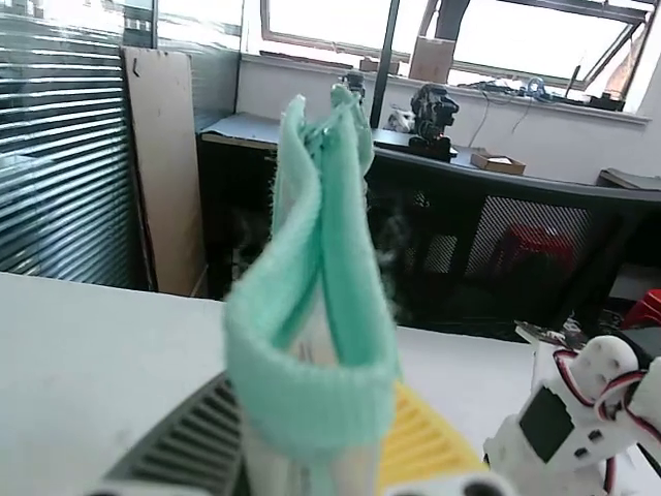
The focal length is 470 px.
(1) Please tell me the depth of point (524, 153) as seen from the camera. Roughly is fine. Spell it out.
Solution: two hundred six centimetres
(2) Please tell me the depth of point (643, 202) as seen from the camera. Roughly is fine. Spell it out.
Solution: sixty-one centimetres
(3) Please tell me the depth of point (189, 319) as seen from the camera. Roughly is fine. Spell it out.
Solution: forty-seven centimetres
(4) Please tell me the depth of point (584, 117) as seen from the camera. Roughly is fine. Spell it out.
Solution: one hundred ninety-nine centimetres
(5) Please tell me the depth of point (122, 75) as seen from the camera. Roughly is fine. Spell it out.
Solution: ninety-nine centimetres
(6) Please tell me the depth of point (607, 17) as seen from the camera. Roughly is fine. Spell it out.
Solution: one hundred ninety-four centimetres
